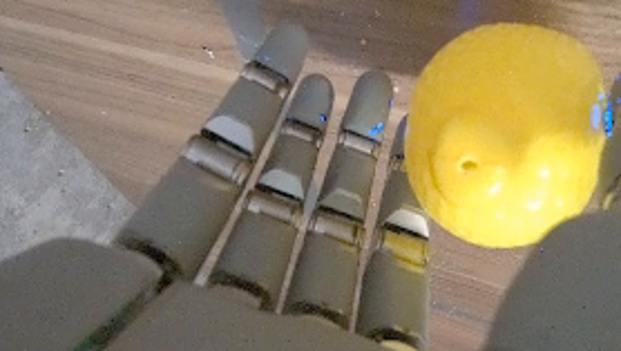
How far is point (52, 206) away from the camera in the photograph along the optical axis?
1.410 ft

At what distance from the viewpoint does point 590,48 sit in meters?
0.162

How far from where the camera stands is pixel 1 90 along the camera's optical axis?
0.370m

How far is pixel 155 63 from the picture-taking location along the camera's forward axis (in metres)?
0.281

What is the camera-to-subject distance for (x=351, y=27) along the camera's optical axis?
7.86 inches

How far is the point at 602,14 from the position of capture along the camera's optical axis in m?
0.151

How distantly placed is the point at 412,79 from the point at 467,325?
313 mm

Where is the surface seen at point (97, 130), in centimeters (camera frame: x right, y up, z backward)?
(-15.6, 3.0, -39.0)

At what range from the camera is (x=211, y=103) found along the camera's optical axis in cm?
29.3

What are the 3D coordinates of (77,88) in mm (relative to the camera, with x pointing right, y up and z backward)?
(-148, 51, -341)

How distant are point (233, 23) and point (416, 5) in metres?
0.087

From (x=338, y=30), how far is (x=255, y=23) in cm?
3.9

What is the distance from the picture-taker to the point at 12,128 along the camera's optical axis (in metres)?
0.384

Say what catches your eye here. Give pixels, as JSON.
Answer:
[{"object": "yellow ball", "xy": [505, 135]}]
